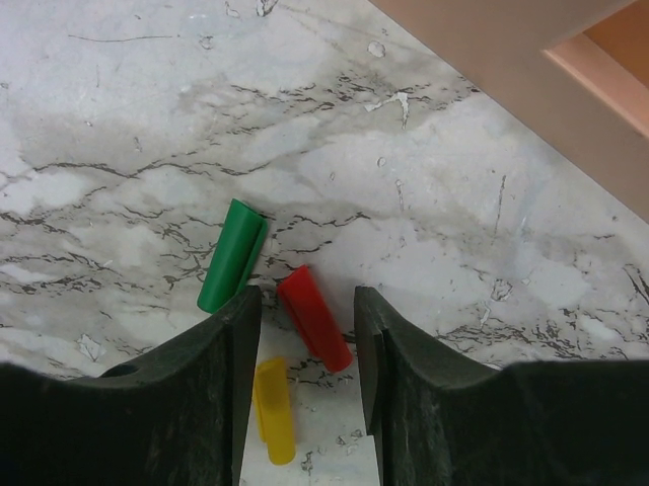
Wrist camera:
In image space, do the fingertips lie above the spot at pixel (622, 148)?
No.
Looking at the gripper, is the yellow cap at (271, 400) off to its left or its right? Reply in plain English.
Relative to my fingers, the yellow cap at (271, 400) is on my left.
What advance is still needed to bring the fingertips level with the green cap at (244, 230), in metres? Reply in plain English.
For the fingertips to be even with the green cap at (244, 230), the arm must advance 0.012 m.
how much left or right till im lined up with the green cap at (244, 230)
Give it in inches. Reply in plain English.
Centering the tool tip on the green cap at (244, 230) calls for a sideways translation of 0.8 in to the left.
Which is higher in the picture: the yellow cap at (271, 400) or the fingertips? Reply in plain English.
In the picture, the fingertips appear higher than the yellow cap at (271, 400).
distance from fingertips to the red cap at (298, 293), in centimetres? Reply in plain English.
The straight-line distance between the gripper tips and the red cap at (298, 293) is 0.7 cm.
